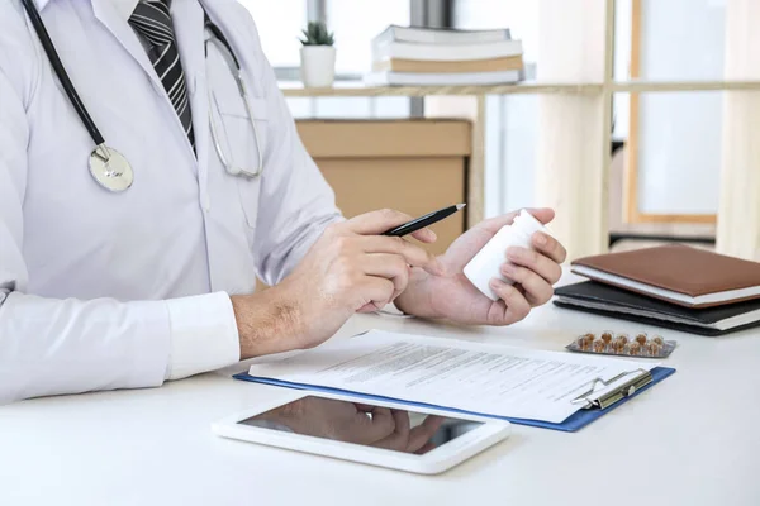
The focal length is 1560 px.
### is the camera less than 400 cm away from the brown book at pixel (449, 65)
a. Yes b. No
a

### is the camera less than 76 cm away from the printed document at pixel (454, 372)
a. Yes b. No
b

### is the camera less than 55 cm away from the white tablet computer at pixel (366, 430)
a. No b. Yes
a

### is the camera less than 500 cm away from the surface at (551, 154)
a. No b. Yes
b

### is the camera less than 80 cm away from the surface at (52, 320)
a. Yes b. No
b

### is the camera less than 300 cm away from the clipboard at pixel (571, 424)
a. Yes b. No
a

